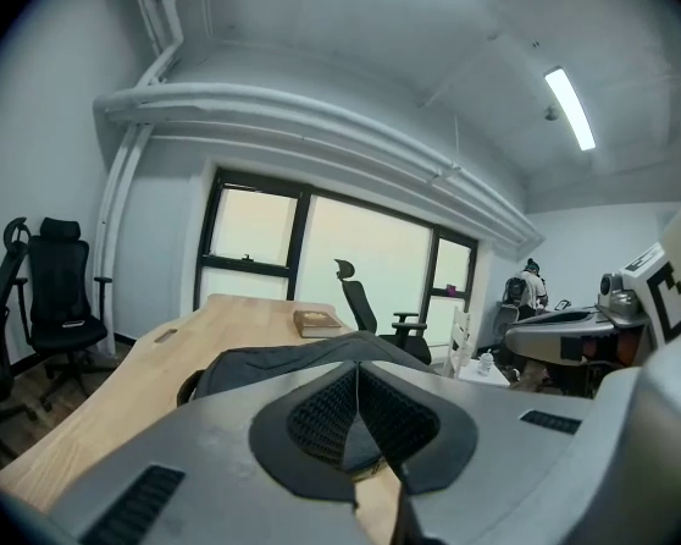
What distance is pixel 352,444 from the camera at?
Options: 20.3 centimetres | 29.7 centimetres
20.3 centimetres

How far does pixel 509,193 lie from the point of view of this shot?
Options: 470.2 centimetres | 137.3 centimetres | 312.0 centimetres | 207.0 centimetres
207.0 centimetres

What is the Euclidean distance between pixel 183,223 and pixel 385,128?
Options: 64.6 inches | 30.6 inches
64.6 inches

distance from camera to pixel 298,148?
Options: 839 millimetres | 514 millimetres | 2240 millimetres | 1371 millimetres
1371 millimetres

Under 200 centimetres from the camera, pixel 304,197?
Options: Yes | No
Yes

